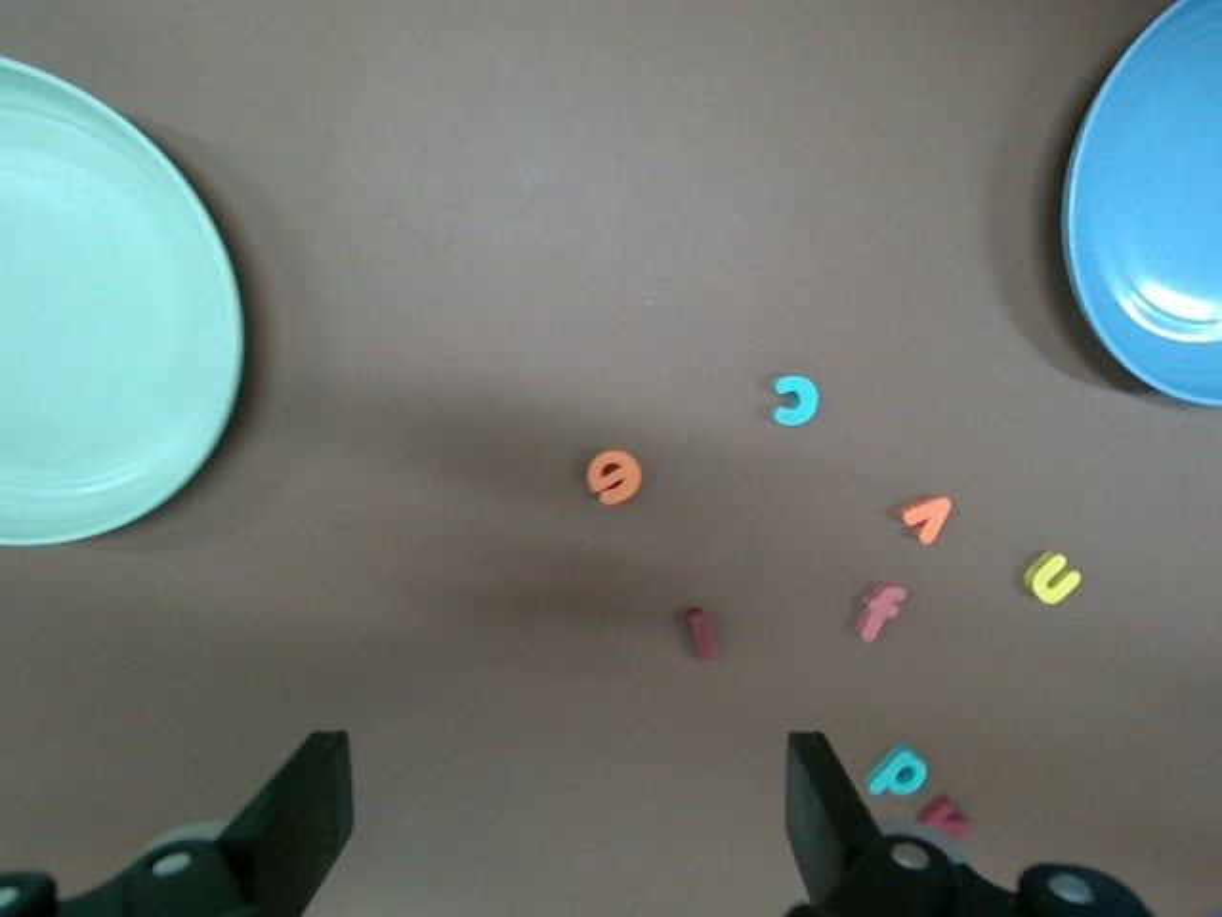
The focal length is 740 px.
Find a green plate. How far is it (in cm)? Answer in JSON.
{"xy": [121, 310], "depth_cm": 32.1}
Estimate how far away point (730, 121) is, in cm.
33.6
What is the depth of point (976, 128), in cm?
34.8
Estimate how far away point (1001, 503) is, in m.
0.391
